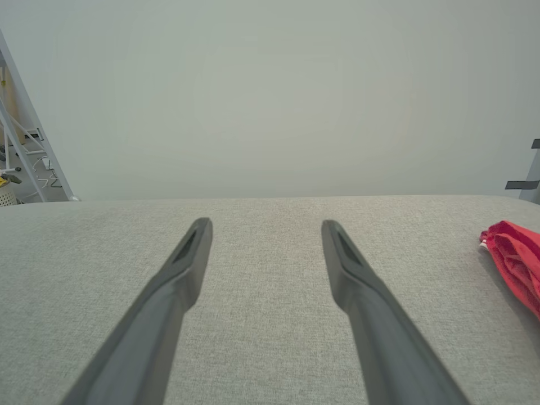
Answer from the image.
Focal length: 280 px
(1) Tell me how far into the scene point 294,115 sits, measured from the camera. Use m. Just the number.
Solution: 0.589
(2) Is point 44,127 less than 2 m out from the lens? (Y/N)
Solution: Y.
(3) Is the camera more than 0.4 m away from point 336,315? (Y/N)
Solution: N.
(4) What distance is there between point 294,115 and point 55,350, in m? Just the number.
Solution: 0.537
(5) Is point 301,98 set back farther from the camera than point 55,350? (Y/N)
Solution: Y.
